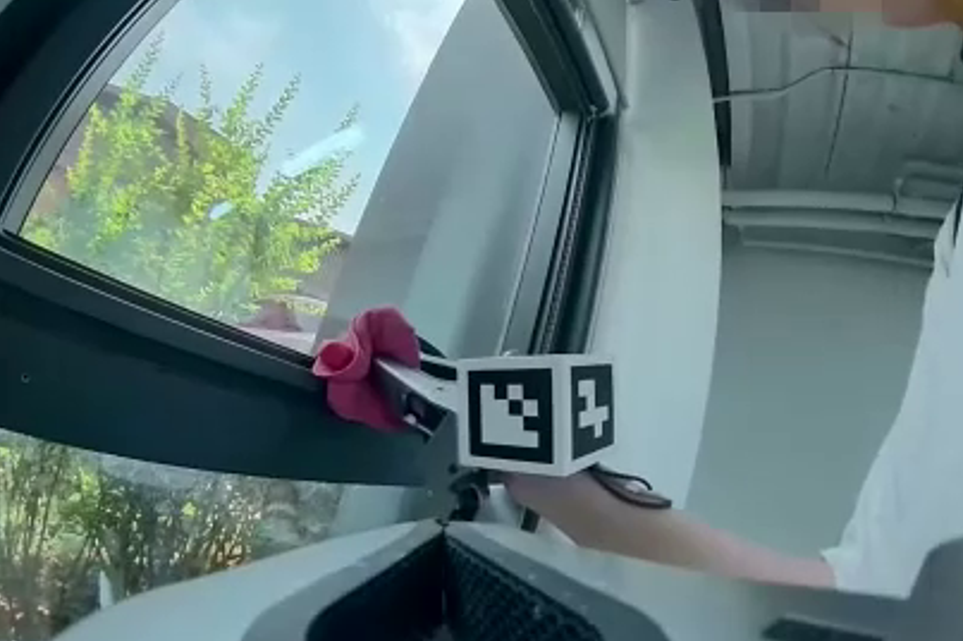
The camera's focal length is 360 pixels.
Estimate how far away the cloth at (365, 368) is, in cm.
30.1
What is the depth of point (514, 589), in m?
0.073
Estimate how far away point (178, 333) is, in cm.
18.9
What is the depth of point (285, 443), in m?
0.267
